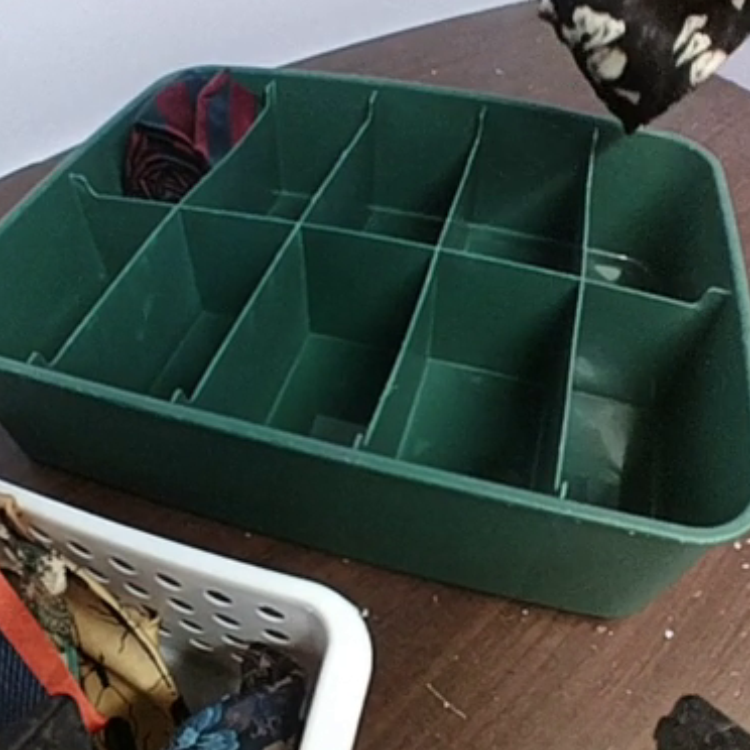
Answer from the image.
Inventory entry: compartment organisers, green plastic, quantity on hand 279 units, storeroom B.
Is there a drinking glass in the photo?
No, there is no drinking glass in view.
How far should the end effector advance along its axis to be level with the green tray at (313, 482)? A rough figure will do. Write numbers in words.
one hundred ten millimetres
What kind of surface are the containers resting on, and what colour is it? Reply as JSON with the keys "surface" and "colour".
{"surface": "table", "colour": "brown"}
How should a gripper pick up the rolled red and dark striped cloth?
Pinch it gently from above and lift it straight up so it stays rolled and clears the walls around it.
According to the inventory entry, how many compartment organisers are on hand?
279 units
